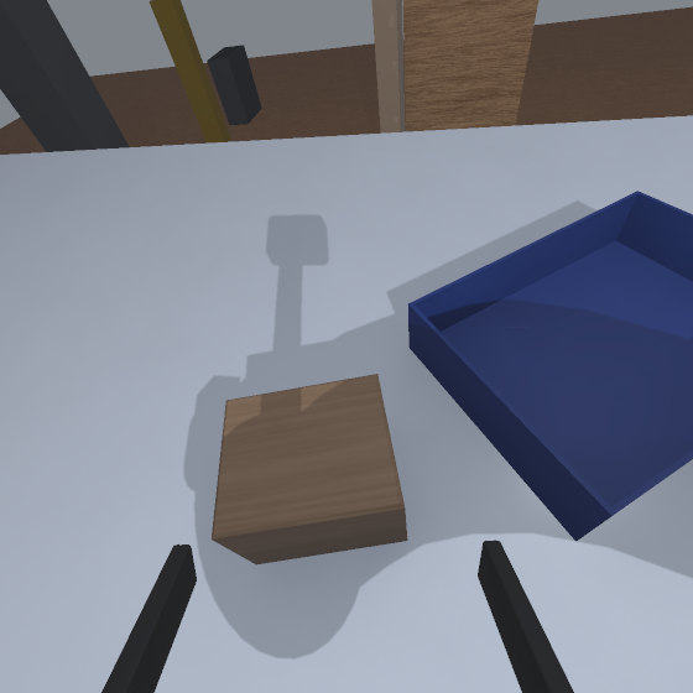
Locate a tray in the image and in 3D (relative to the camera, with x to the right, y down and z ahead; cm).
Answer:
(576, 357), at (12.2, 0.6, 20.2)

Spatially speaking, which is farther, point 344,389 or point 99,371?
point 99,371

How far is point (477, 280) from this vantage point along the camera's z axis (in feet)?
0.684

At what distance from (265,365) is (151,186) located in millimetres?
306

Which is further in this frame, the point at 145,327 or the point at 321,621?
the point at 145,327

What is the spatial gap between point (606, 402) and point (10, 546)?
0.297m

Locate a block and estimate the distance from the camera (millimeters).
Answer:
(308, 473), 135 millimeters

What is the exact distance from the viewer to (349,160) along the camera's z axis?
385 millimetres

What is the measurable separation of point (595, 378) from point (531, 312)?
5.1 centimetres

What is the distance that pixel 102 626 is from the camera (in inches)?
6.19

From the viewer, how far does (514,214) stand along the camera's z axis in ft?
0.955

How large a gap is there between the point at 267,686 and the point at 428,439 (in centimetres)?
11.5

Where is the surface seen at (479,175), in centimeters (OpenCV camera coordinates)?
(11.7, -15.0, 33.3)

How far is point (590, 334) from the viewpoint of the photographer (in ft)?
0.687

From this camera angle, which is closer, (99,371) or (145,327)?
(99,371)

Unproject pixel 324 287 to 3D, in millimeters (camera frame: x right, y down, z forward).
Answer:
(-15, -42, 269)

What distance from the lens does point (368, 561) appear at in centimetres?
15.8

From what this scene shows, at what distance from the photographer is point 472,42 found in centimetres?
161.5

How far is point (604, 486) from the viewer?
0.527 feet
